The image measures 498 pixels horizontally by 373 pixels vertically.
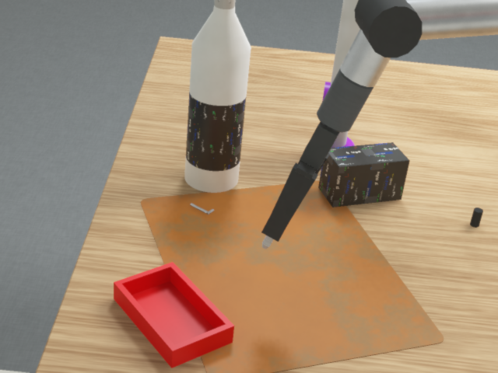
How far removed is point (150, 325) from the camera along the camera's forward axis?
1.020 metres

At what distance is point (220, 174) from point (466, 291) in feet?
1.358

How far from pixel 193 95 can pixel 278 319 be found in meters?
0.378

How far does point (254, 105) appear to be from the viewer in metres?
1.616

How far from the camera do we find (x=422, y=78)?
1794 mm

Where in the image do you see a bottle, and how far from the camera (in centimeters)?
[217,101], 125.1 centimeters

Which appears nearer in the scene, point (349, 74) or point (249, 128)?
point (349, 74)

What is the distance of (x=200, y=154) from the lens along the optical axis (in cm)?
130.5

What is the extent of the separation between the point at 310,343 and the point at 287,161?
457mm

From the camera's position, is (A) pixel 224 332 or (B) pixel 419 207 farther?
(B) pixel 419 207

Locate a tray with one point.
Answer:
(173, 314)

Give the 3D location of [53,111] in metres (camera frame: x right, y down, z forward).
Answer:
(-0.714, -0.274, 3.058)

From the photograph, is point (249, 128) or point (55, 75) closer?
point (249, 128)

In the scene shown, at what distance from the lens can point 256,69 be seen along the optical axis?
1759 millimetres

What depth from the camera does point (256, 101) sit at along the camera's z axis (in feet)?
5.353

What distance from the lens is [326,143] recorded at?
0.952m

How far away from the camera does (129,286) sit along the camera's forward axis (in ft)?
3.585

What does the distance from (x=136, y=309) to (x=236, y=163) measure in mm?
366

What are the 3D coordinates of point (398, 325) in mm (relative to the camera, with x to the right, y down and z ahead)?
(196, 183, 1103)
